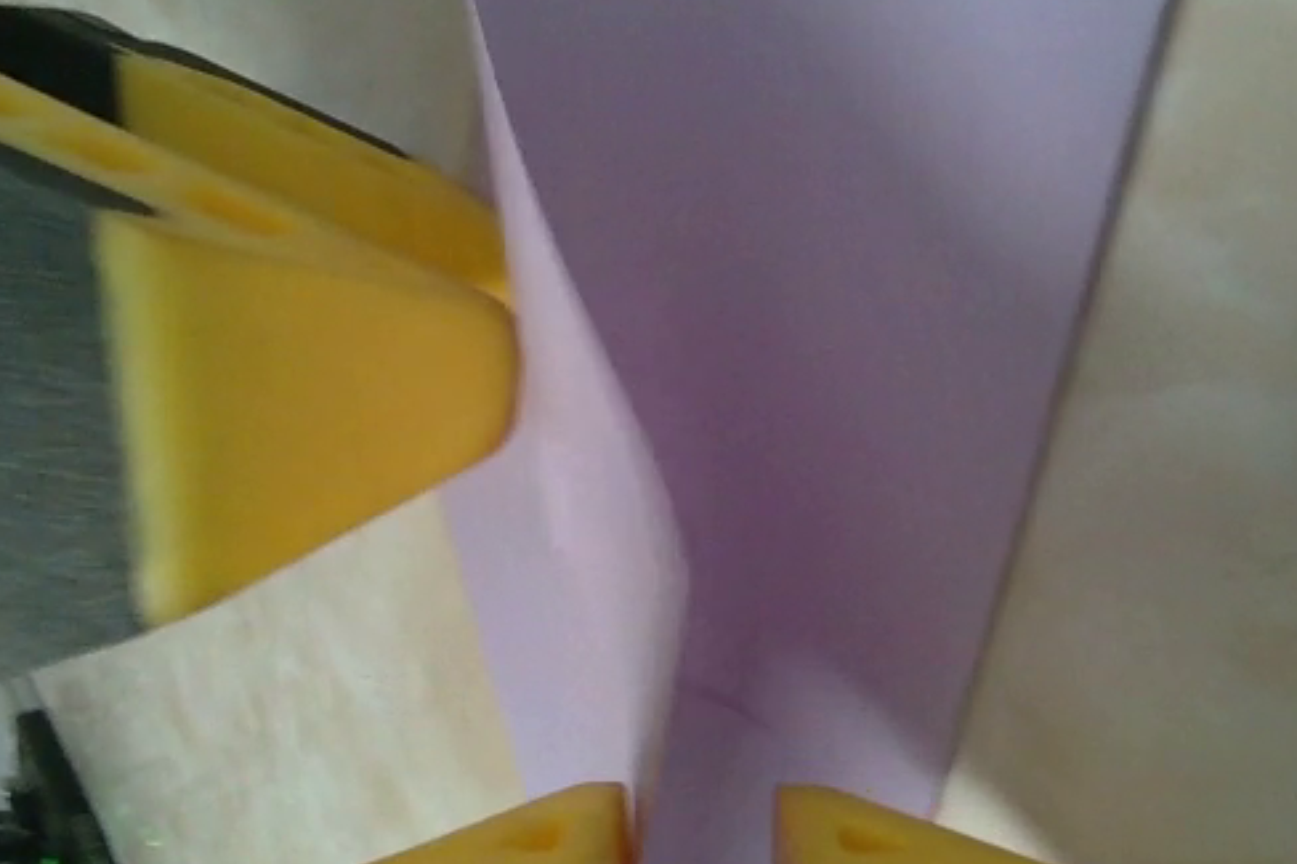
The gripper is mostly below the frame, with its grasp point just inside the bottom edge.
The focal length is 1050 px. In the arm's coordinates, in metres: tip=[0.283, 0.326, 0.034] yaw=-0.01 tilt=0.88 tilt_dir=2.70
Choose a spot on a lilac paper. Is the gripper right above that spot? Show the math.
Lilac paper: at (822, 43)
Going straight down, the gripper lands at: (873, 759)
Offset right in the image ≈ -0.007 m
Offset up in the image ≈ 0.073 m
Image right, in the arm's axes = (cos(yaw), sin(yaw)) = (cos(-0.01), sin(-0.01)) = (1.000, -0.010)
Image up, in the arm's axes = (-sin(yaw), cos(yaw)) = (0.010, 1.000)
Move = offset right × image right + offset up × image up = -0.007 × (1.000, -0.010) + 0.073 × (0.010, 1.000) = (-0.006, 0.073) m
Goal = tip + move = (0.283, 0.326) + (-0.006, 0.073) = (0.277, 0.399) m
Length of the move = √((-0.006)² + 0.073²) = 0.073 m
Lined up (within 0.02 m)? 0.073 ≥ 0.02, so no
